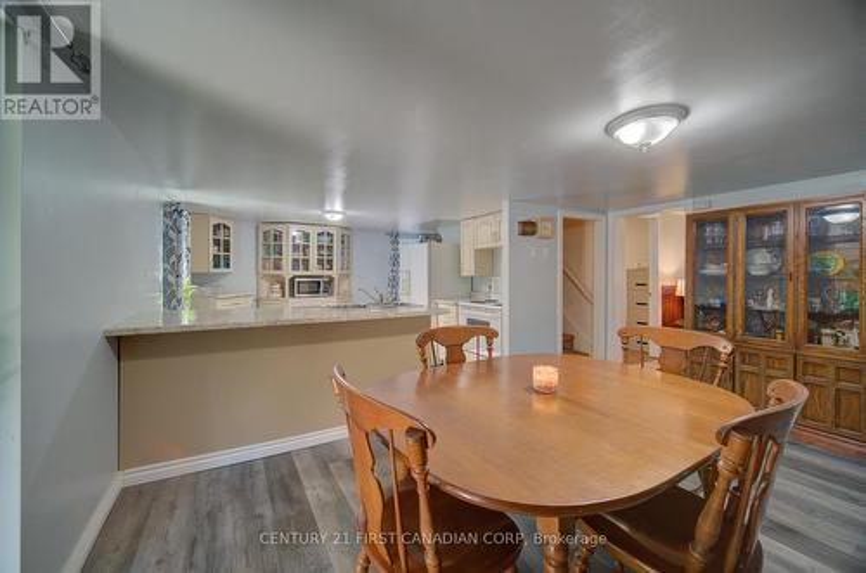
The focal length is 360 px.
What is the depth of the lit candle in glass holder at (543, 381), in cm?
145.9
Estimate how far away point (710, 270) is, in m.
3.322
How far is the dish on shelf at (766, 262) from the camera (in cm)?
303.1
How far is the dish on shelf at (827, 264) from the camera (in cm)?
268.8
